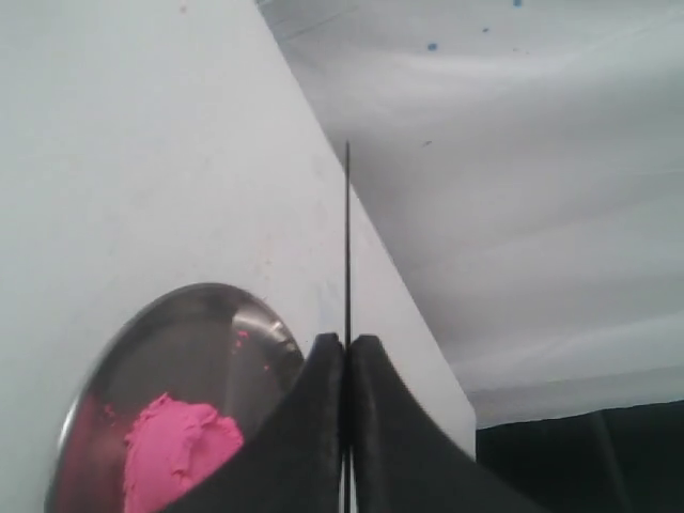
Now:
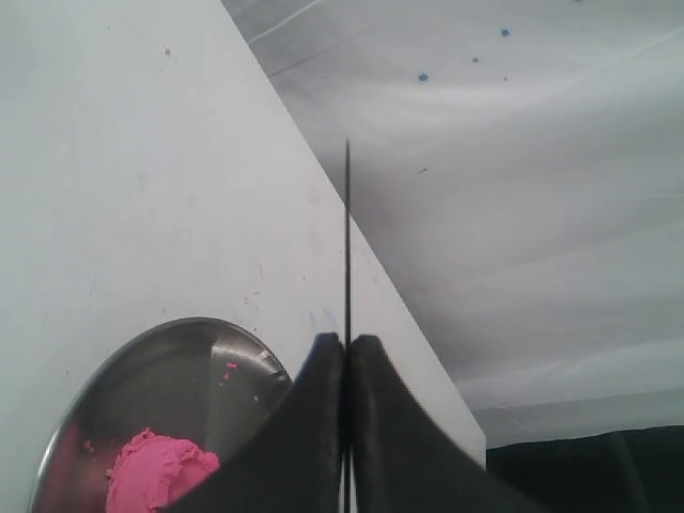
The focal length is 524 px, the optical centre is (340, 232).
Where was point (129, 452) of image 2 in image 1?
[148, 417]
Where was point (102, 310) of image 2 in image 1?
[118, 271]
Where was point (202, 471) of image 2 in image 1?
[221, 437]
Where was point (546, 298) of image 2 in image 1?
[544, 277]
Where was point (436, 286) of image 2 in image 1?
[435, 264]
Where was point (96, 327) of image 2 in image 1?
[113, 289]
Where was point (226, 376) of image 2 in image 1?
[238, 344]
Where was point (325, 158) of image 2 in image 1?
[331, 129]
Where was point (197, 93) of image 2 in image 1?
[207, 53]
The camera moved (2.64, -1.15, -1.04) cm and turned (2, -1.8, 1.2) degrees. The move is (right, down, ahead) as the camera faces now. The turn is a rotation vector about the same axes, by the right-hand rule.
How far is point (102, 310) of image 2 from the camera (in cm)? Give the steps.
In image 1: (118, 271)
Lens distortion: small
Without the rotation = (118, 271) rotated by (-2, 1.8, -1.2) degrees = (138, 293)
Parallax in x = 138 - 102 = 36 px
Pixels from centre = 138 - 340 = -202 px
Depth = (focal length * move right - pixels from centre * move ahead) / parallax = (524 * 2.64 - (-202) * (-1.04)) / 36 = (1383.36 - 210.08) / 36 = 1173.28 / 36 = 32.6 cm
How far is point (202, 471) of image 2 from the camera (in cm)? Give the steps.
In image 1: (221, 437)
Lens distortion: small
Without the rotation = (221, 437) rotated by (-2, 1.8, -1.2) degrees = (241, 459)
Parallax in x = 241 - 202 = 39 px
Pixels from centre = 241 - 340 = -99 px
Depth = (focal length * move right - pixels from centre * move ahead) / parallax = (524 * 2.64 - (-99) * (-1.04)) / 39 = (1383.36 - 102.96) / 39 = 1280.4 / 39 = 32.8 cm
